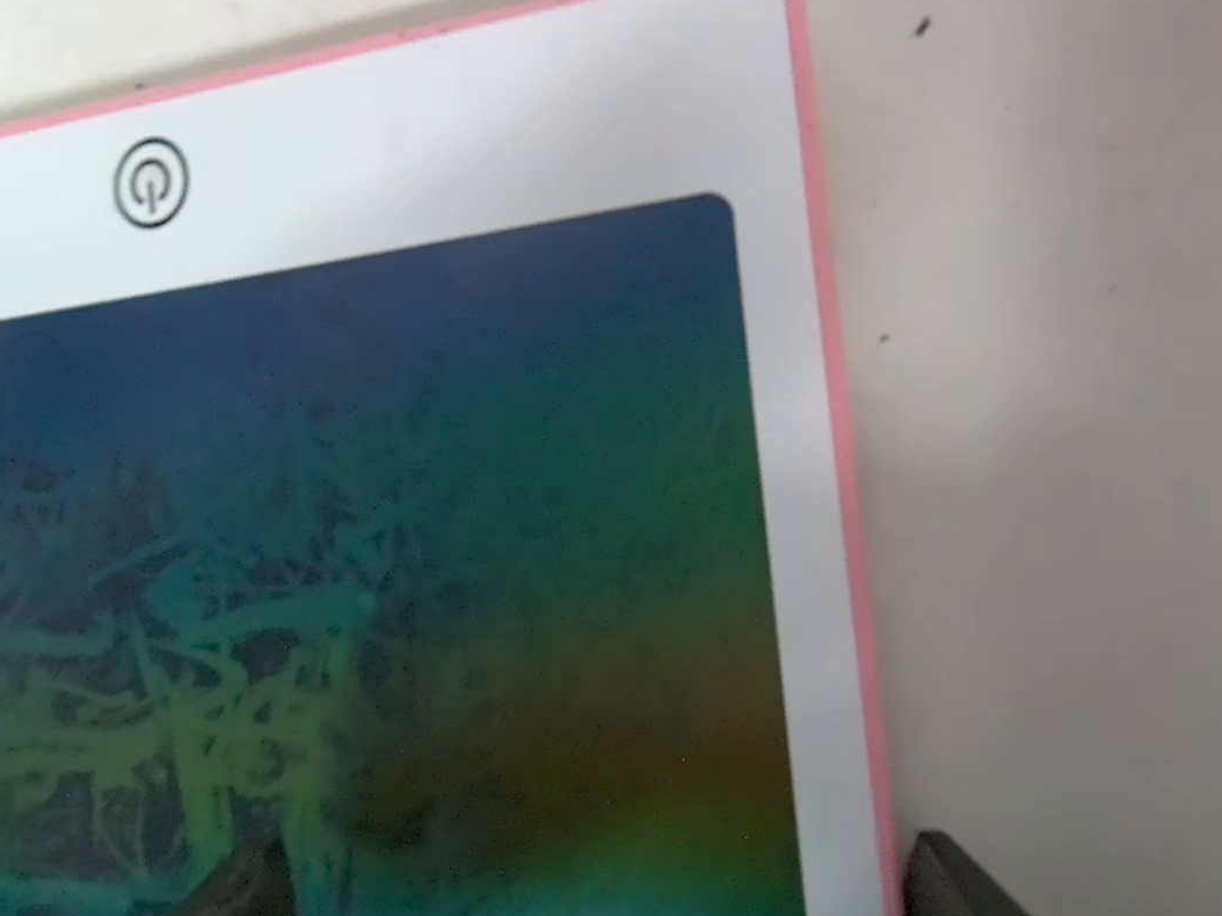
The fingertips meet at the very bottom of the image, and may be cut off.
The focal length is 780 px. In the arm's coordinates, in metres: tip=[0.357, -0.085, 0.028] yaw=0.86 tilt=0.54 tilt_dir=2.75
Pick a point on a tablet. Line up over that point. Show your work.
Tablet: pixel (346, 502)
Going straight down, the gripper lands at: (609, 881)
Error right in the image ≈ -0.036 m
Error up in the image ≈ 0.045 m
Image right, in the arm's axes = (cos(yaw), sin(yaw)) = (cos(0.86), sin(0.86)) = (0.652, 0.758)
Image up, in the arm's axes = (-sin(yaw), cos(yaw)) = (-0.758, 0.652)
Move = error right × image right + error up × image up = -0.036 × (0.652, 0.758) + 0.045 × (-0.758, 0.652) = (-0.058, 0.002) m
Goal = tip + move = (0.357, -0.085) + (-0.058, 0.002) = (0.299, -0.083) m
Distance to move = √((-0.058)² + 0.002²) = 0.058 m
Lined up already (within 0.02 m)? 0.058 ≥ 0.02, so no
